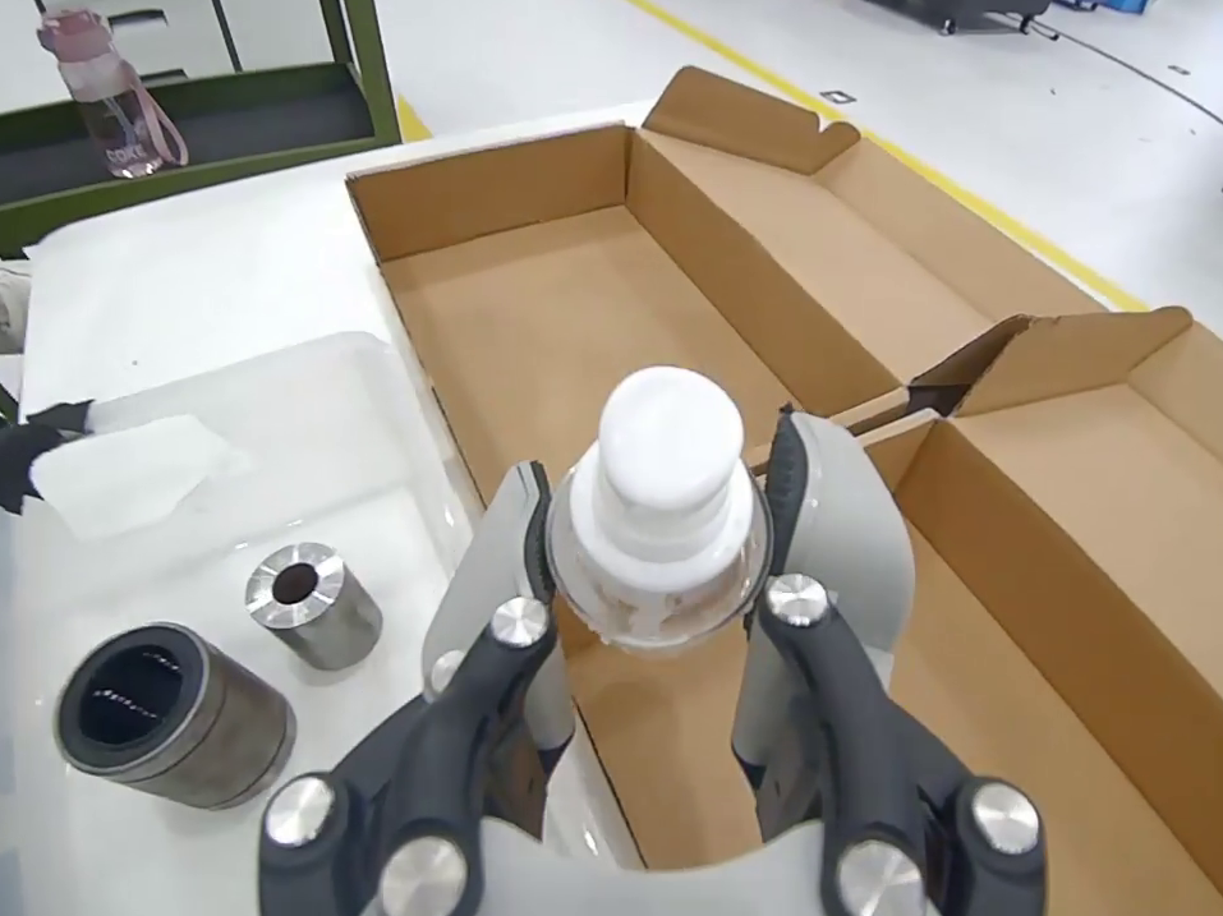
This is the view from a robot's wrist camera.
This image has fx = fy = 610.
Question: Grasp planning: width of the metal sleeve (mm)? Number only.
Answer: 55

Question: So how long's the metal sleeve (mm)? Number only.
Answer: 81

